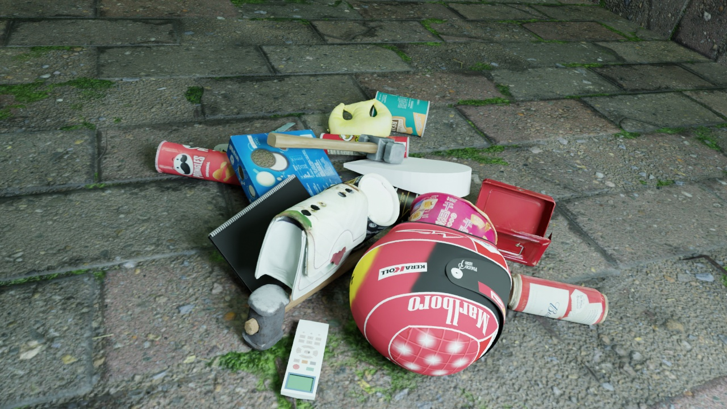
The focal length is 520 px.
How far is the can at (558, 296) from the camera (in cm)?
95.3
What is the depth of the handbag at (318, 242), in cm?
83.9
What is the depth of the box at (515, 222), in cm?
107.2
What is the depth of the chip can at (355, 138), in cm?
127.6
